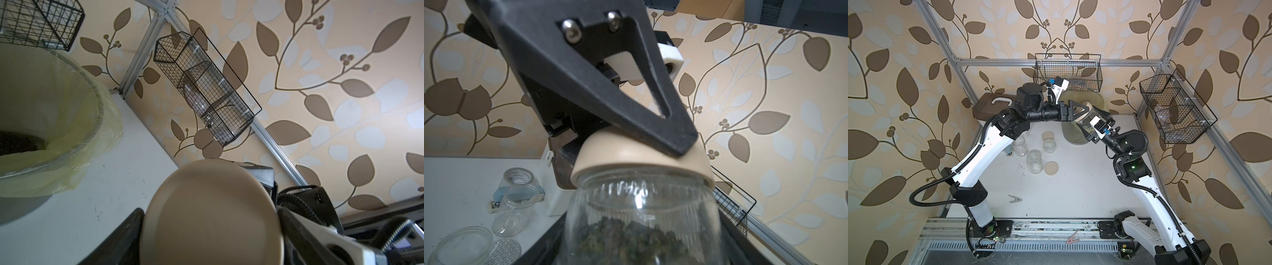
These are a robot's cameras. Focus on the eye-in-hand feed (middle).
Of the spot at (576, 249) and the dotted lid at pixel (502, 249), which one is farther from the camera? The dotted lid at pixel (502, 249) is further.
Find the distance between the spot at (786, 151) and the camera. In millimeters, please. It's about 418 mm away.
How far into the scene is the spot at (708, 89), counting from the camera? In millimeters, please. Approximately 572 mm.
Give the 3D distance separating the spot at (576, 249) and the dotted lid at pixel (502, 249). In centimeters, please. They're about 55.5 cm apart.
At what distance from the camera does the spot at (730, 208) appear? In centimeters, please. 44.3 cm or so.
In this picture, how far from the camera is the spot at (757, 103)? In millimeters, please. Approximately 476 mm.
